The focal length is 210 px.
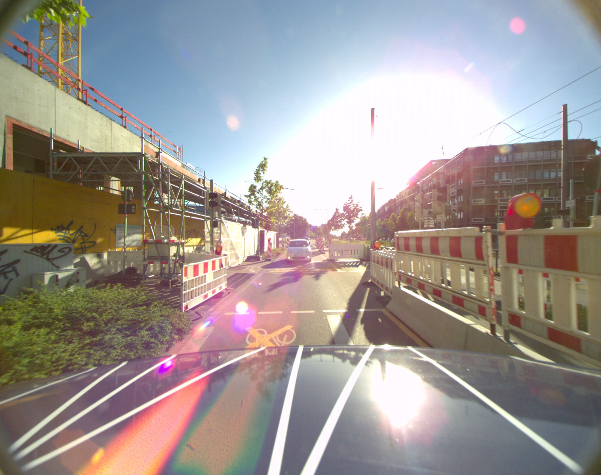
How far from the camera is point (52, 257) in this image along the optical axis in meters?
3.70

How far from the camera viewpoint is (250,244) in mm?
14856

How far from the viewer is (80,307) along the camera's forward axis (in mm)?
3269

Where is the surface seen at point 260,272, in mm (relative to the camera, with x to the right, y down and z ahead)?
(-2056, 1621, 10449)

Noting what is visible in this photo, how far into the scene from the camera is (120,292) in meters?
6.22

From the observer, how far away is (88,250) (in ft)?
21.5

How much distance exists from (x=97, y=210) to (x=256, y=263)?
8.36 metres

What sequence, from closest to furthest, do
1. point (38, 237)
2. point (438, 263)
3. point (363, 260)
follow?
point (438, 263)
point (38, 237)
point (363, 260)

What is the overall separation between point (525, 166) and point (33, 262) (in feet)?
223

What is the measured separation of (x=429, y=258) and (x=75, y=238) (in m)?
9.02

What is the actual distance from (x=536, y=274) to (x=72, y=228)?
31.4 feet

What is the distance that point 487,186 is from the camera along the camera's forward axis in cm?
4614

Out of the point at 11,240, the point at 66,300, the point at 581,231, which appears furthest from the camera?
the point at 581,231

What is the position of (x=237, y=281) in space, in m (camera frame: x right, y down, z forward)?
(-2.50, 1.62, 8.17)

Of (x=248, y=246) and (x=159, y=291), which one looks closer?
(x=159, y=291)

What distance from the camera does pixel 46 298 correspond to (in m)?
3.40

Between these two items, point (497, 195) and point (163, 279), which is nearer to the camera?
point (163, 279)

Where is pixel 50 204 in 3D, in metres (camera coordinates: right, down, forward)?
(-6.59, -0.92, 5.55)

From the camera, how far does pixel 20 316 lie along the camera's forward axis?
2.63 m

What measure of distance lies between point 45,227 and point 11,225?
0.62 meters

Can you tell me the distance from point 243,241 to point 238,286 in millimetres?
6233

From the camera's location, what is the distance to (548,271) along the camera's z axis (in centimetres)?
158

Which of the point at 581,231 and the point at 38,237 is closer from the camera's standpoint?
the point at 38,237
